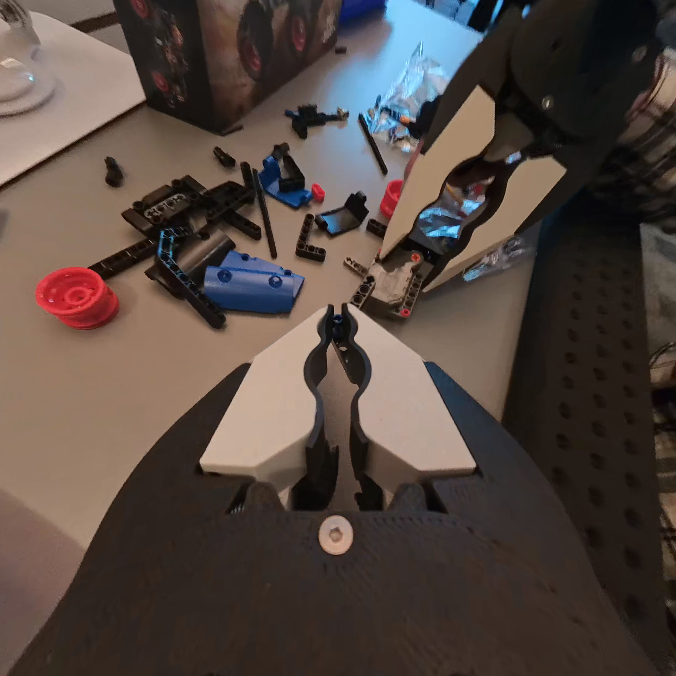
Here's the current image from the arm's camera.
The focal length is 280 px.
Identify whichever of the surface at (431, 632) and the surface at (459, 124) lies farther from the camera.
the surface at (459, 124)
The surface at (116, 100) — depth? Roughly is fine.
25 centimetres
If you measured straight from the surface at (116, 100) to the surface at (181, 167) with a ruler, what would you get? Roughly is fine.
9 centimetres
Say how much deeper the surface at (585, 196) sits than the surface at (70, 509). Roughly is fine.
17 centimetres
